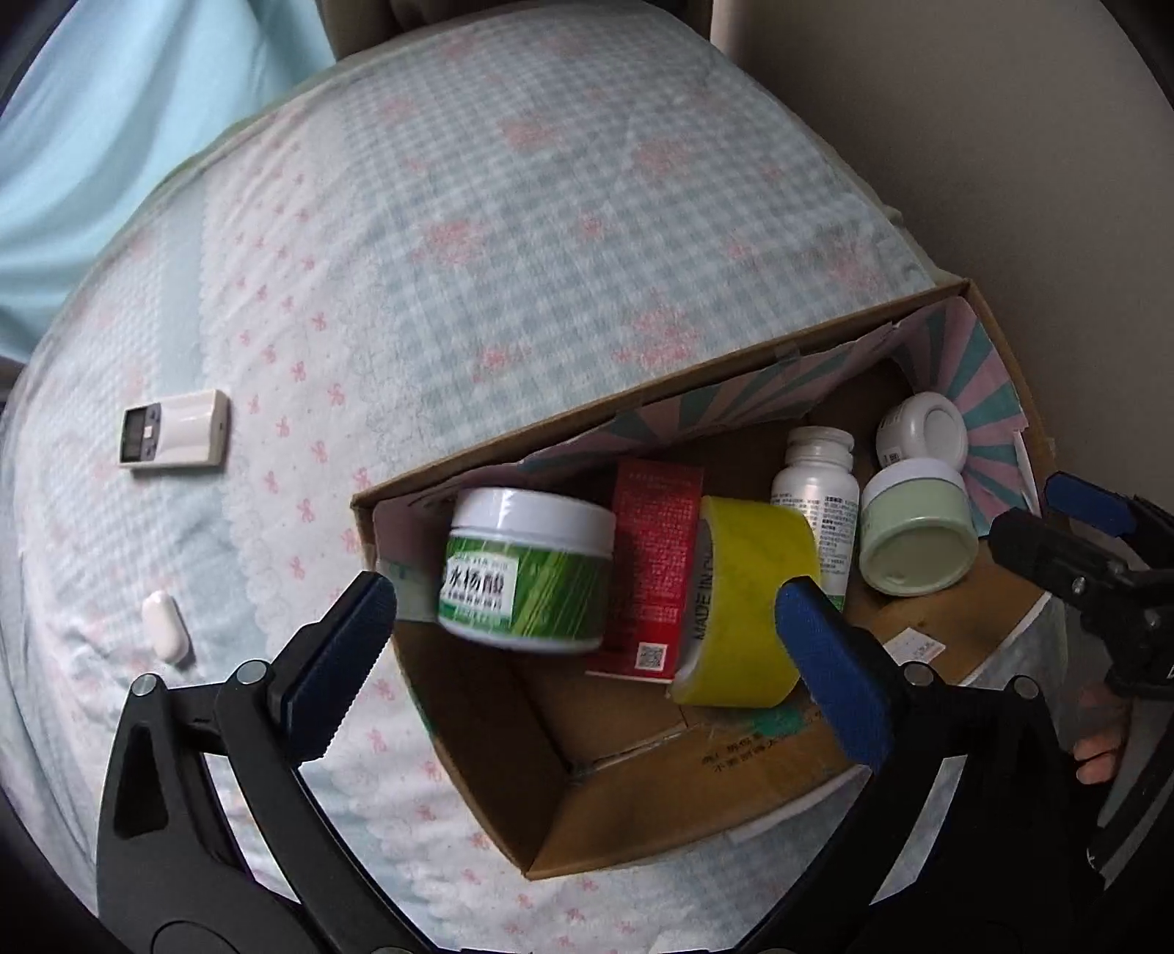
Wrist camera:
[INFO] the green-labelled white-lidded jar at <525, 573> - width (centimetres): 7
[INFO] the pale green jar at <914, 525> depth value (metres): 0.18
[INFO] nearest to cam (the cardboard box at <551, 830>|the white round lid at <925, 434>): cardboard box
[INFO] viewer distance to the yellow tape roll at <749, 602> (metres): 0.15
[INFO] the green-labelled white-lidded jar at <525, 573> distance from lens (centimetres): 16
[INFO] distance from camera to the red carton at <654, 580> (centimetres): 20
